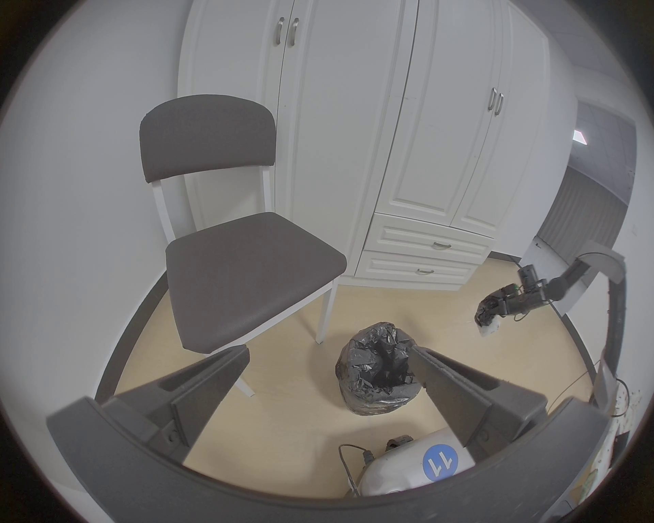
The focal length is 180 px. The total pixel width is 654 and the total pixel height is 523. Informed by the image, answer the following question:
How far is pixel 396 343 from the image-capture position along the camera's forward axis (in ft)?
1.59

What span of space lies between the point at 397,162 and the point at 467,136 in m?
0.33

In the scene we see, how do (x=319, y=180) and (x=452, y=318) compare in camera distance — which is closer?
(x=319, y=180)

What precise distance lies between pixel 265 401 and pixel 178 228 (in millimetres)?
927

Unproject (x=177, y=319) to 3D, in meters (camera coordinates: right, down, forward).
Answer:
(-0.250, 0.096, 0.233)

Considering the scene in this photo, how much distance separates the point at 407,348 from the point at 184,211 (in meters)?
1.11

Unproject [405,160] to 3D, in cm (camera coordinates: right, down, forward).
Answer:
(29.3, -37.4, 56.1)

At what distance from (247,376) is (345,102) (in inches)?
39.09

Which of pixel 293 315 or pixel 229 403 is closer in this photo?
pixel 229 403

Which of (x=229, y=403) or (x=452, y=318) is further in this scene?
(x=452, y=318)

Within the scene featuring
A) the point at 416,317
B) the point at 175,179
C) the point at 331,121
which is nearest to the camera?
the point at 331,121

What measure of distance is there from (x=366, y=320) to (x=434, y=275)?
19.72 inches

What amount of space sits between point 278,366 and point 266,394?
111mm

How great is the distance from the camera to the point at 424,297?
98.0 centimetres

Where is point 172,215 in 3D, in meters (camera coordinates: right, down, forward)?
(-0.802, -0.244, 0.721)

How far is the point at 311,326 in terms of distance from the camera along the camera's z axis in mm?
750

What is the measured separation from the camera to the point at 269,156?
49.4cm

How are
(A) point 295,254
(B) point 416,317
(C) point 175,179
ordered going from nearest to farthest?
1. (A) point 295,254
2. (C) point 175,179
3. (B) point 416,317

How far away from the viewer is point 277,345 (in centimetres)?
65.6

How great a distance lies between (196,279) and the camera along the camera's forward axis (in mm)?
306

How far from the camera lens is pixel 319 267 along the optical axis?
39.1 centimetres

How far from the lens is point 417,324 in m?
0.82

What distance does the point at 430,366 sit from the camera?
71 millimetres
